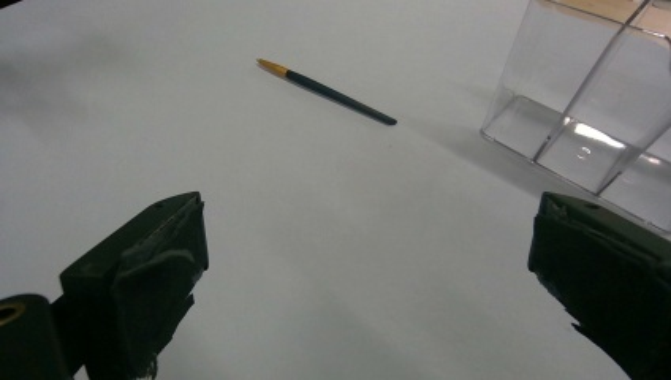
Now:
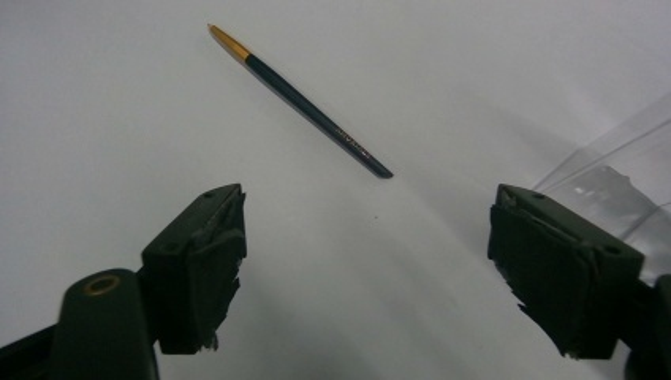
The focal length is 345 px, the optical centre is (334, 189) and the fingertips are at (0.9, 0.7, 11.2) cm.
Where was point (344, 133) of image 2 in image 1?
[360, 103]
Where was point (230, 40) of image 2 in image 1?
[273, 65]
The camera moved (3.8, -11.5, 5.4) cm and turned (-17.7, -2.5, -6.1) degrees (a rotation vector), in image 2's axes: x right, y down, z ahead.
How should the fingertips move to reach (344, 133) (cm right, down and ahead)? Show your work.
In image 1: (360, 103)
Lens distortion: small
With the camera's turn undone = (360, 103) rotated by (17.7, 2.5, 6.1) degrees = (397, -20)
Disparity in y = -20 - 133 = -153 px
Pixels from centre = -20 - 189 = -209 px
Depth = (focal length × move down - pixels from centre × move ahead) / disparity = (345 × (-11.5) - (-209) × 5.4) / (-153) = (-3967.5 - (-1128.6)) / (-153) = -2838.9 / (-153) = 18.6 cm
Right of the camera = (x - centre x) × depth / focal length = (344 - 334) × 18.6 / 345 = 0.5 cm
Down from the camera = (y - centre y) × depth / focal length = (133 - 189) × 18.6 / 345 = -3.0 cm
Offset = (right, down, depth) - fingertips = (0.5, -3.0, 18.6) - (0.9, 0.7, 11.2) = (-0.4, -3.7, 7.4) cm
Would closing now pinch that exact spot? no
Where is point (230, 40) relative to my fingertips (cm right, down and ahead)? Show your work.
In image 1: (273, 65)
Lens distortion: small
With the camera's turn undone = (273, 65) rotated by (17.7, 2.5, 6.1) degrees = (301, -80)
Disparity in y = -80 - 40 = -120 px
Pixels from centre = -80 - 189 = -269 px
Depth = (focal length × move down - pixels from centre × move ahead) / disparity = (345 × (-11.5) - (-269) × 5.4) / (-120) = (-3967.5 - (-1452.6)) / (-120) = -2514.9 / (-120) = 21.0 cm
Right of the camera = (x - centre x) × depth / focal length = (230 - 334) × 21.0 / 345 = -6.3 cm
Down from the camera = (y - centre y) × depth / focal length = (40 - 189) × 21.0 / 345 = -9.1 cm
Offset = (right, down, depth) - fingertips = (-6.3, -9.1, 21.0) - (0.9, 0.7, 11.2) = (-7.2, -9.8, 9.8) cm
Would closing now pinch that exact spot? no
